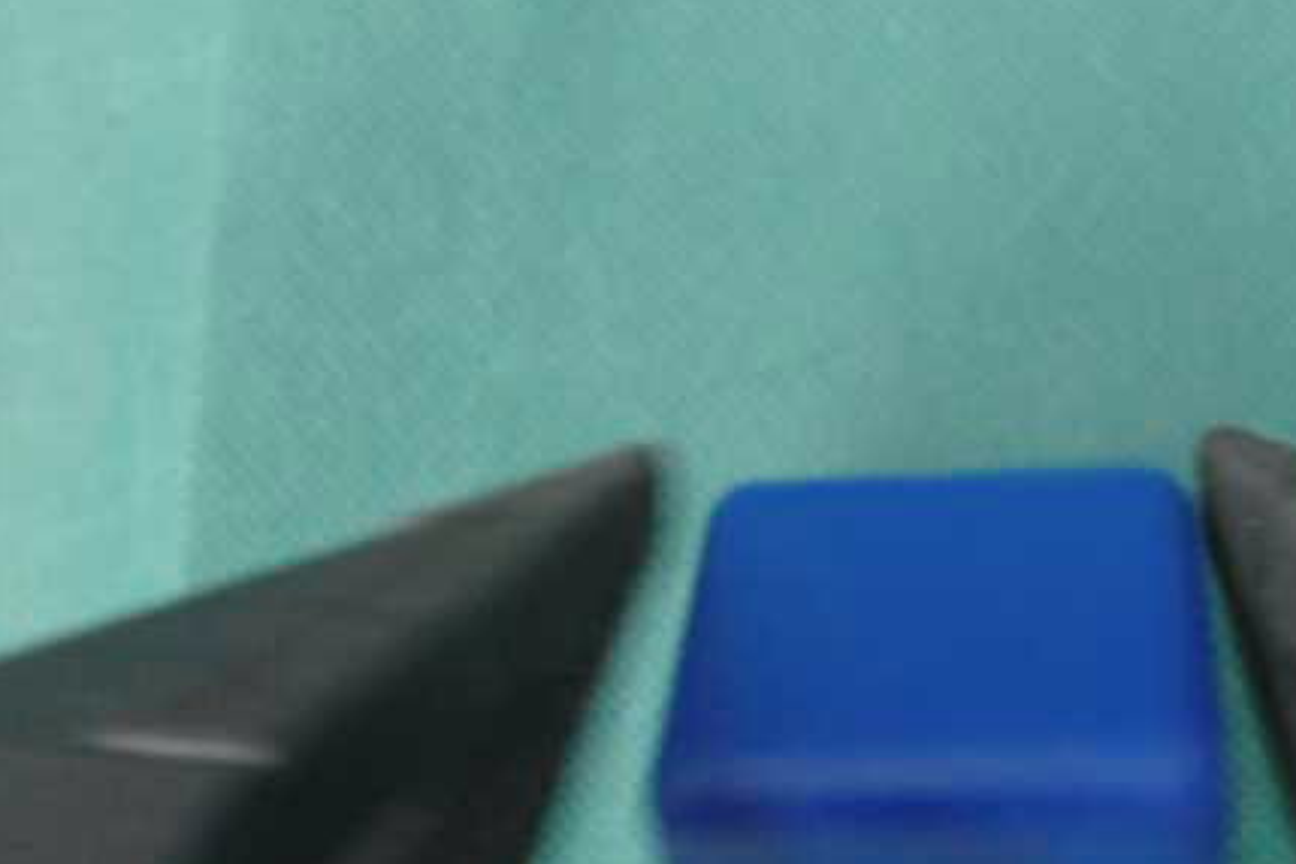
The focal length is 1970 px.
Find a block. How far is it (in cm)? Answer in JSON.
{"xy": [947, 641], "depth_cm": 13.4}
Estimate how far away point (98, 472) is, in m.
0.20
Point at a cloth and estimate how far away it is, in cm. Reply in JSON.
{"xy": [953, 40], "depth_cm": 20.0}
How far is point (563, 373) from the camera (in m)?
0.19
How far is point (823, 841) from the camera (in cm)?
12.7
